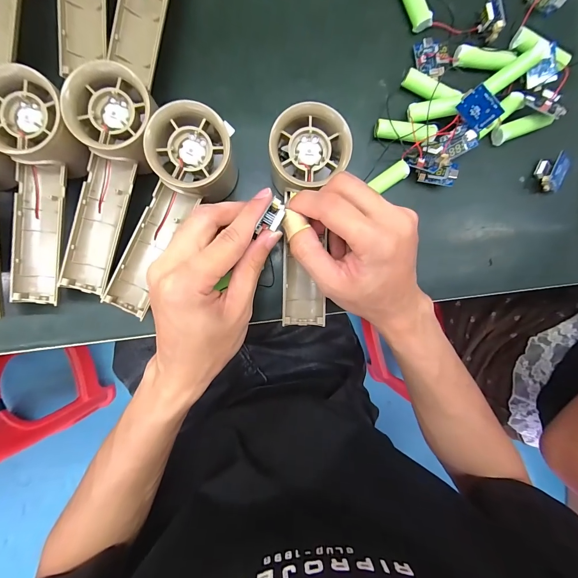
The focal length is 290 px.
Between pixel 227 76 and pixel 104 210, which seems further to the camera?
pixel 227 76

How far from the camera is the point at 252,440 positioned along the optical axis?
13.35 inches

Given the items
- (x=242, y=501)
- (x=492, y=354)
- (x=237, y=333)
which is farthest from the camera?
(x=492, y=354)

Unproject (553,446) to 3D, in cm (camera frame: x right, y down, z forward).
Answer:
(26.7, 16.0, 29.6)

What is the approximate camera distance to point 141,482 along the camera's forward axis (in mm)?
243

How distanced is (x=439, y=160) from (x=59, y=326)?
35.0 centimetres

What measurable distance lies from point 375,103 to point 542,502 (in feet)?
1.229

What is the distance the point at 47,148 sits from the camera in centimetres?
20.0

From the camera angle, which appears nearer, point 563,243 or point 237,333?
point 237,333

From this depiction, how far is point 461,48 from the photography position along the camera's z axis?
24.5 cm

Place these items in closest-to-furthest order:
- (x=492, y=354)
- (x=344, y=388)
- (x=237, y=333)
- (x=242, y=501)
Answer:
1. (x=237, y=333)
2. (x=242, y=501)
3. (x=344, y=388)
4. (x=492, y=354)

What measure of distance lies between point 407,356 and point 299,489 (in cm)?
17.9

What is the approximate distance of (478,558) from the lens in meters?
0.206

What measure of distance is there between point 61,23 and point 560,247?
453 mm

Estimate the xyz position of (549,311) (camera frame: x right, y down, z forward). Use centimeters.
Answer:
(38.9, 3.4, 43.6)

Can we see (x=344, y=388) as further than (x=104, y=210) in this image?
Yes

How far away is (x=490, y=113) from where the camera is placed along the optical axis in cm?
22.4

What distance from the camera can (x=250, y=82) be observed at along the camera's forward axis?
10.05 inches

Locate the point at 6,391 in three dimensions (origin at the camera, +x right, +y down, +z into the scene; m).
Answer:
(-0.929, 0.338, 0.977)

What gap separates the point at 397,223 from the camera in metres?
0.179

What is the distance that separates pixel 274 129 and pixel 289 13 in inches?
5.50

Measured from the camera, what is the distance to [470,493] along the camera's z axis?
0.865 feet

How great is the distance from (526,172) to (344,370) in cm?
30.7
